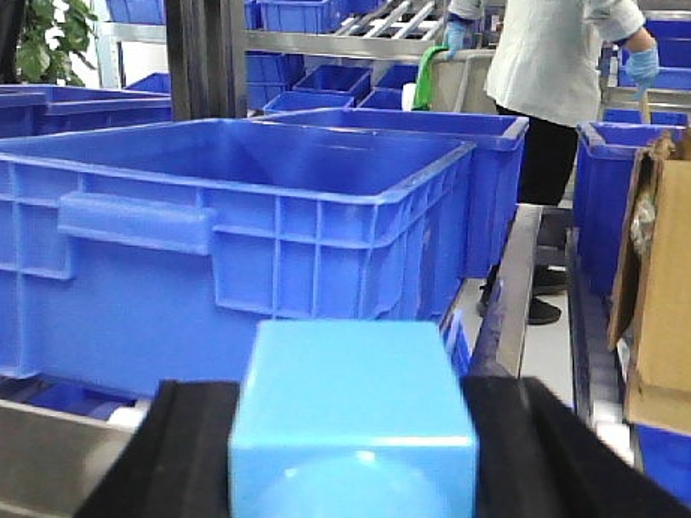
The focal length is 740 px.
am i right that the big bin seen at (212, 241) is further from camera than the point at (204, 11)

No

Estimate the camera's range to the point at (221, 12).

Approximately 110.7cm

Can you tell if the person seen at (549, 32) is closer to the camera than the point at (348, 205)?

No

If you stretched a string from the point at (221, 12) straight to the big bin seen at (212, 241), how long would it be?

Approximately 75.0cm

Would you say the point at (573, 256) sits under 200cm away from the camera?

Yes

